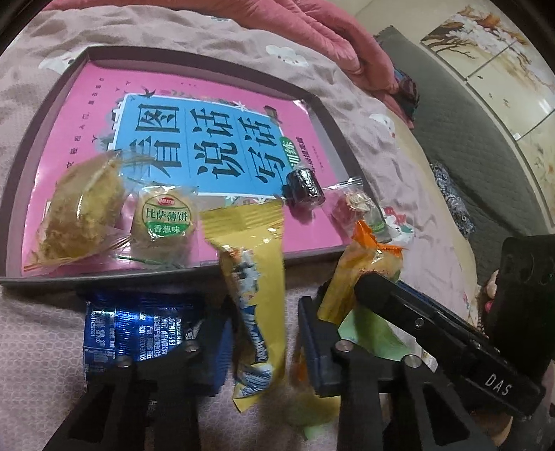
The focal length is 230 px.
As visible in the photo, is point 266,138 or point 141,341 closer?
point 141,341

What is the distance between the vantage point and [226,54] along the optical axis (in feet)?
0.796

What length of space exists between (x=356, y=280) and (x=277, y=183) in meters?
0.112

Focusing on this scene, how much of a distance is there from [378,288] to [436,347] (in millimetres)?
45

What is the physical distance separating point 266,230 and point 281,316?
39 millimetres

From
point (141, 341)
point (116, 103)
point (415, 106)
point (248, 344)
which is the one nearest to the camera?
point (141, 341)

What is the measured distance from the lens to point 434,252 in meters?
0.339

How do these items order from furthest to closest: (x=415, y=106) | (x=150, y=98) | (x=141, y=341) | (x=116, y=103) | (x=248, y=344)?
1. (x=415, y=106)
2. (x=150, y=98)
3. (x=116, y=103)
4. (x=248, y=344)
5. (x=141, y=341)

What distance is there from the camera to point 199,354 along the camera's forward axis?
6.8 centimetres

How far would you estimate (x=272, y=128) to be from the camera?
23.3 cm

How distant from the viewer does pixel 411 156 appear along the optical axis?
28.99 inches

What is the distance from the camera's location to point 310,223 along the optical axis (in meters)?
0.196

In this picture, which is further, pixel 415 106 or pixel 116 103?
pixel 415 106

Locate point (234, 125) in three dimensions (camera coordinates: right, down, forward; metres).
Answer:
(-0.040, -0.095, 0.199)

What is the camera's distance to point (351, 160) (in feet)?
0.830

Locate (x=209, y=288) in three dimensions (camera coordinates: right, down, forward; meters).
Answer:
(-0.039, 0.035, 0.122)

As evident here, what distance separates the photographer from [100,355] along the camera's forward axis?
0.062 meters

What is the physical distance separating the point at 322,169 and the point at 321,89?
192 millimetres

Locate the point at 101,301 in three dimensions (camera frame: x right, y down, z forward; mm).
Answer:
(-76, 31, 73)

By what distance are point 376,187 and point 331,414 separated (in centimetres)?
29.8

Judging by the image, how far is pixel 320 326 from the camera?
89 mm

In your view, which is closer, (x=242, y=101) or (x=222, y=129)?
(x=222, y=129)

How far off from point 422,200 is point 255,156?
1.317ft
